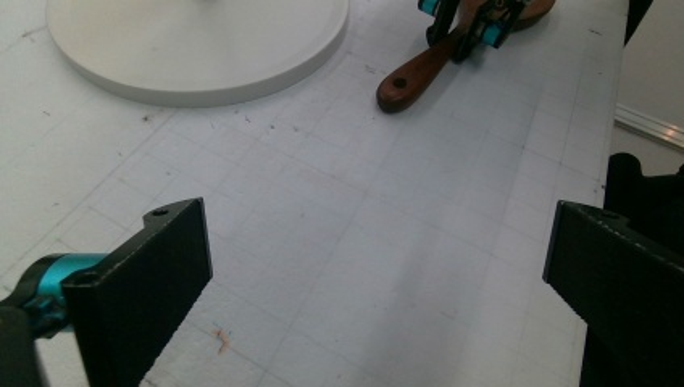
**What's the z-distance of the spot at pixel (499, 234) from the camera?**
185 mm

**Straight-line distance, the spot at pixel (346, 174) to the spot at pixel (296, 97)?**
66 mm

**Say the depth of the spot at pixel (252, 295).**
160 mm

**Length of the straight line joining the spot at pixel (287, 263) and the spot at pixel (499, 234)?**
111 mm

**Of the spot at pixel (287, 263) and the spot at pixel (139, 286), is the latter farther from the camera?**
No

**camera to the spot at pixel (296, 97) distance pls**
224 mm

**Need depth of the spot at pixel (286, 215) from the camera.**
182 mm

